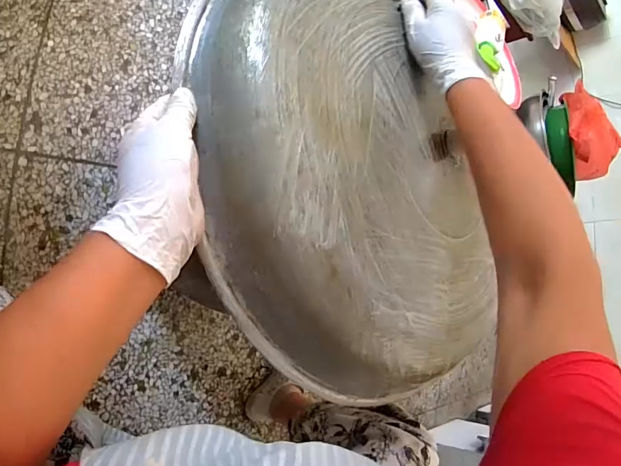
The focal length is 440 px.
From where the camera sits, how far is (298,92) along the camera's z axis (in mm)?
317

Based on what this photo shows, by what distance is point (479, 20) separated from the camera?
1016 mm

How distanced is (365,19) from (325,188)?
0.187 m

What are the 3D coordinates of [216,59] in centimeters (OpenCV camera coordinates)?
(-6.7, -13.5, 31.3)

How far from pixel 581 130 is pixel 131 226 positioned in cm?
113.0

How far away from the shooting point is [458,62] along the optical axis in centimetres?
36.1

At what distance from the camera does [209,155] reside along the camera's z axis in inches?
12.12

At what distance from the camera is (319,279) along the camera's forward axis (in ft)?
1.062

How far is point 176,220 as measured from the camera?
26.0cm

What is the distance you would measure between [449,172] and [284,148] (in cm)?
21.8

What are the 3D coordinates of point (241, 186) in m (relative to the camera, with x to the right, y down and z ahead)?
(-0.048, -0.033, 0.304)

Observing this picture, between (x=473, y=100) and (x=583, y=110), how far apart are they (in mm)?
884

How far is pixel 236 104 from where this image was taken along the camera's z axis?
0.302 m

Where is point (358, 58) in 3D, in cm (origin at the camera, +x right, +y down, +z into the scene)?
(4.8, -15.3, 36.5)

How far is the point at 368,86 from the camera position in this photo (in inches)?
14.58

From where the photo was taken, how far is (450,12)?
1.258ft

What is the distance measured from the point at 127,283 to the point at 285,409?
655 mm

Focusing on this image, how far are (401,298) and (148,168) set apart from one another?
23.7 cm
